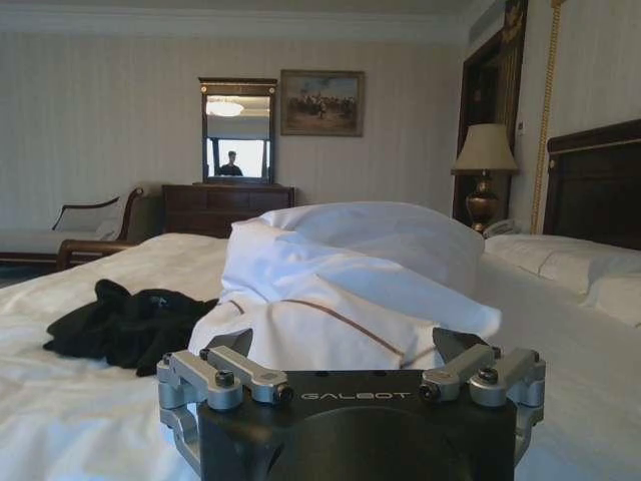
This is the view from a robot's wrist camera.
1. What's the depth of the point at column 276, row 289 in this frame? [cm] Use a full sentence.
In this image, the depth of the point at column 276, row 289 is roughly 52.0cm.
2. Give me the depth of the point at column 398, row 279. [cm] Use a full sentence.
The point at column 398, row 279 sits 47.7cm from the camera.
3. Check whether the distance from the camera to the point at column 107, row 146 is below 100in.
No
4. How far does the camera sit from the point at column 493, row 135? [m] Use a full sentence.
The camera sees the point at column 493, row 135 at a depth of 2.507m.
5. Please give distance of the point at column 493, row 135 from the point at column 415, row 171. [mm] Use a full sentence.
The vector from the point at column 493, row 135 to the point at column 415, row 171 has a length of 1409mm.
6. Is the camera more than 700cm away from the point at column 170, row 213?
No
